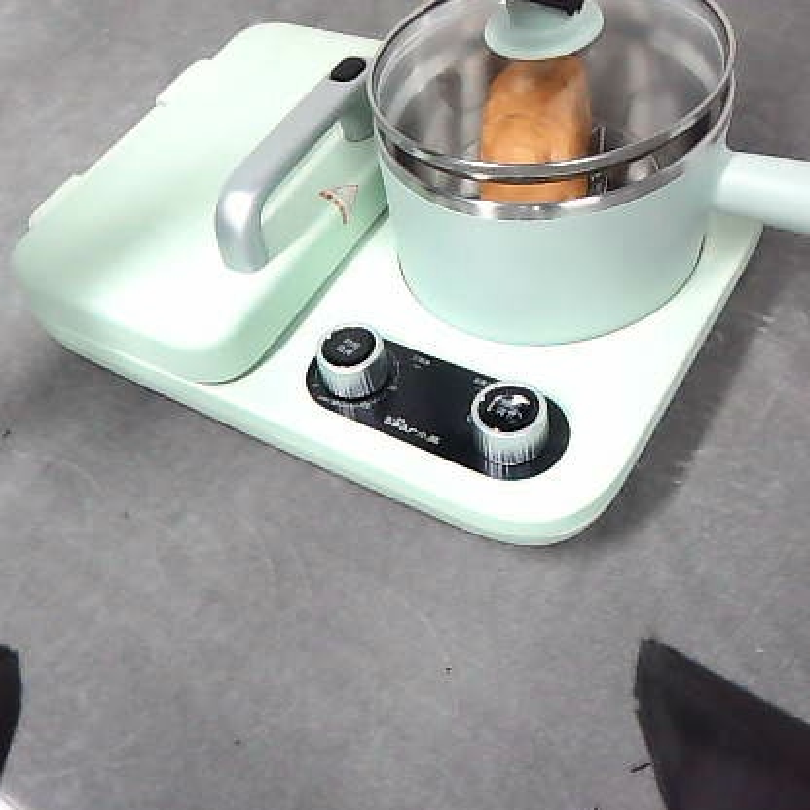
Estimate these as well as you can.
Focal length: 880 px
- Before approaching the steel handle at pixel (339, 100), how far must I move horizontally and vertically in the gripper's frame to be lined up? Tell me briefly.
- Move 0.6 centimetres right and 8.2 centimetres up.
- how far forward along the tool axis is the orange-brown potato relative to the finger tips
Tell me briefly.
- That'd be 31.1 centimetres.
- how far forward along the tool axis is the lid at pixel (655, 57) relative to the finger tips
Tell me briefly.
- That'd be 33.9 centimetres.
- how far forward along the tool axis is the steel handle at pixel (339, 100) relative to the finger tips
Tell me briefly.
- That'd be 37.9 centimetres.
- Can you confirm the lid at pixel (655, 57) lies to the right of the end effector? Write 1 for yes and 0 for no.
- 1
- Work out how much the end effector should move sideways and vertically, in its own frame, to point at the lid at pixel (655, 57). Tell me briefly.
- Shift 15.0 centimetres right and 9.9 centimetres up.
